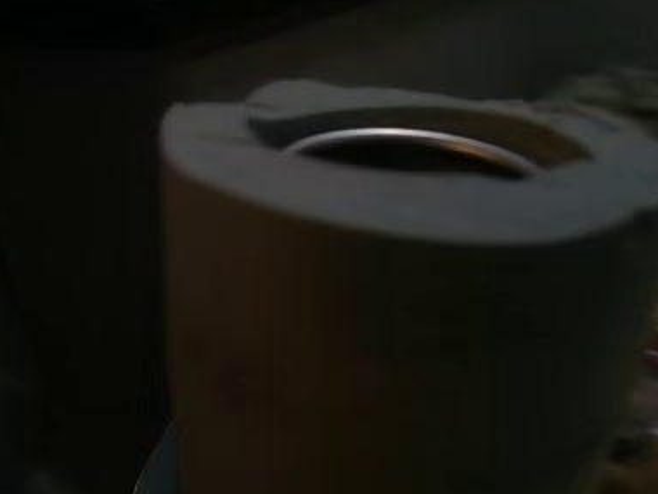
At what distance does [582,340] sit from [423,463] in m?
0.02

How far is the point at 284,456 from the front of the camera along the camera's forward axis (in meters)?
0.07

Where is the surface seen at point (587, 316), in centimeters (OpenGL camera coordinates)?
(2.3, -0.6, -6.6)

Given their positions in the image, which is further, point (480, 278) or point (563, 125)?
point (563, 125)

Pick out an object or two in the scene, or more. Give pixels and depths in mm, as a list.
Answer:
- handle (419, 326): 61 mm

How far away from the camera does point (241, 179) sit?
0.06m

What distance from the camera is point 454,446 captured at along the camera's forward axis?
0.07 m

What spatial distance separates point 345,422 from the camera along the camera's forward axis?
6.6 cm

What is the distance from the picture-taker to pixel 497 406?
0.07m

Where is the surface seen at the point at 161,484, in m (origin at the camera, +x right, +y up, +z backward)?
(-0.020, -0.028, -0.084)

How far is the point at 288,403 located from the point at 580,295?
0.03m

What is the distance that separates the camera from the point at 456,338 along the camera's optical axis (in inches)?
2.45

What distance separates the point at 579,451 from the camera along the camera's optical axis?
2.97 inches

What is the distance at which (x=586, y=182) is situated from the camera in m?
0.07

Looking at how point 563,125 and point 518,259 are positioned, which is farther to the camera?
point 563,125
